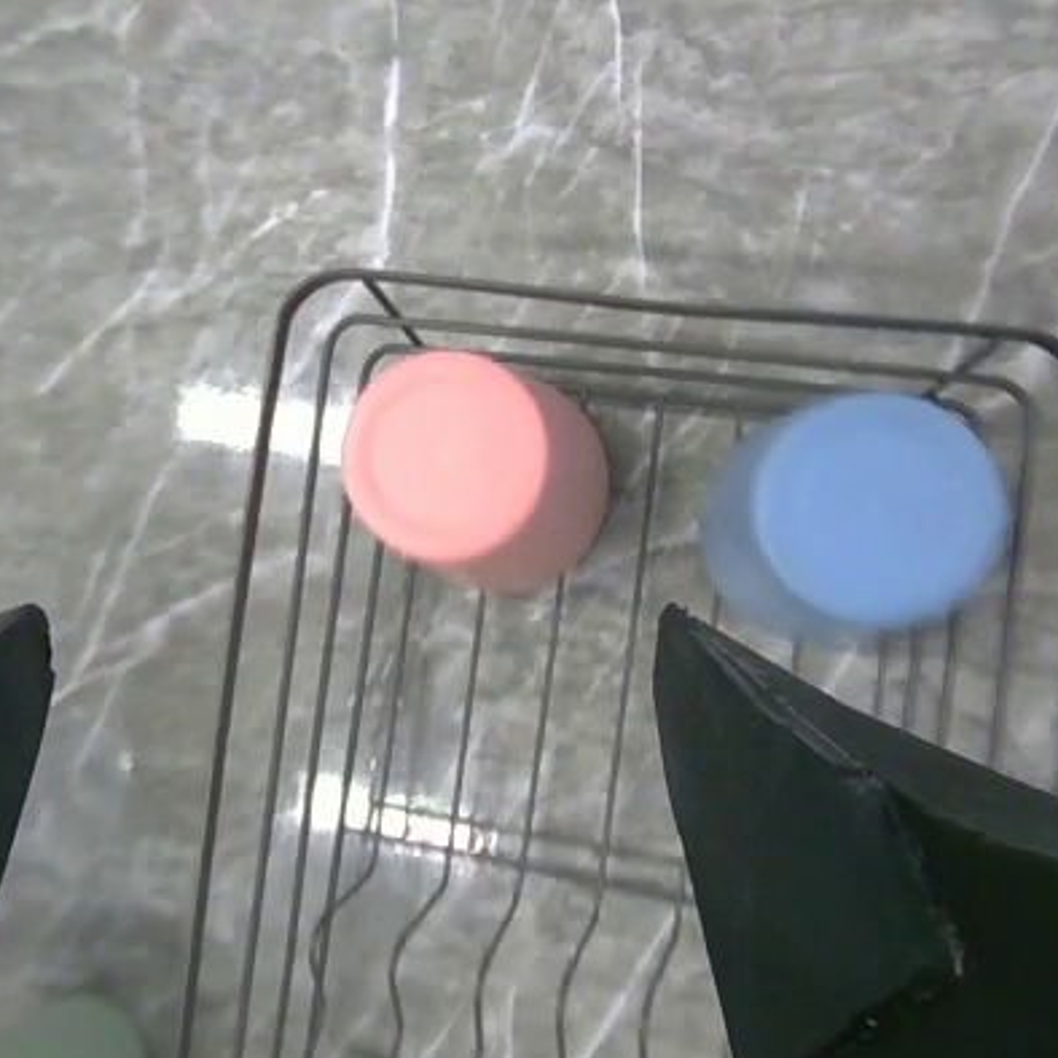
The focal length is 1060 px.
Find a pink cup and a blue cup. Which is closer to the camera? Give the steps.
Pink cup: at (473, 460), depth ≈ 29.7 cm
Blue cup: at (860, 514), depth ≈ 26.9 cm
Depths: 26.9 < 29.7
Closer to the camera: blue cup
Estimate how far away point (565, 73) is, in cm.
45.1
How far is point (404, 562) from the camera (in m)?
0.461
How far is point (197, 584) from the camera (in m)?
0.486
